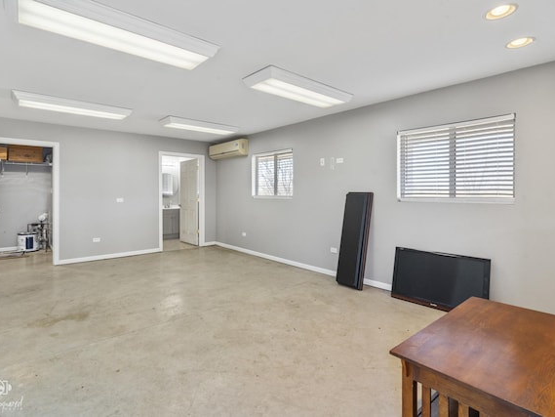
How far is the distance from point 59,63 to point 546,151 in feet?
15.5

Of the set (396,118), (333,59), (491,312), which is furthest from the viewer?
(396,118)

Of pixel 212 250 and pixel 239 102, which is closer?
pixel 239 102

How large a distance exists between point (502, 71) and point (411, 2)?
1.84 m

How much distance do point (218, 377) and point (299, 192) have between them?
11.9 feet

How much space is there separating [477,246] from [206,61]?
3.43 m

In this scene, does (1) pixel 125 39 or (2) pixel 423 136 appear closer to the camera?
(1) pixel 125 39

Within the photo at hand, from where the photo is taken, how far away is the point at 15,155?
646cm

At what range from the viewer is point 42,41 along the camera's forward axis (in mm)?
2370

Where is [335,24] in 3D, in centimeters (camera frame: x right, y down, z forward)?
(42, -136, 223)

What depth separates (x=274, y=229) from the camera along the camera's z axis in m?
5.91

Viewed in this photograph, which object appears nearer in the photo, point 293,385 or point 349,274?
point 293,385

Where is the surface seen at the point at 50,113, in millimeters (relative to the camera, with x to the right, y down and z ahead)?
(-3557, -1479, 4583)

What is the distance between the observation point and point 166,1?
1.89 m

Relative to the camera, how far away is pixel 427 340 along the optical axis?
5.09ft

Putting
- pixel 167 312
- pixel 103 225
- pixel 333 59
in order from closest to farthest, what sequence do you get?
pixel 333 59, pixel 167 312, pixel 103 225

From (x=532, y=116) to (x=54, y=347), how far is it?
194 inches

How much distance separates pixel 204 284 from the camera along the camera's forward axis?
4.34 metres

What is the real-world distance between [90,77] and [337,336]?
3.63 meters

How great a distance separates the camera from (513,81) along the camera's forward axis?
3.13m

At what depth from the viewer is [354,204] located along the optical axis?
4401 millimetres

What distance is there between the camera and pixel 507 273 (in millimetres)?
3183

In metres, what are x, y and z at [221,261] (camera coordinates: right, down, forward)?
(-1.09, 1.03, 5.81)
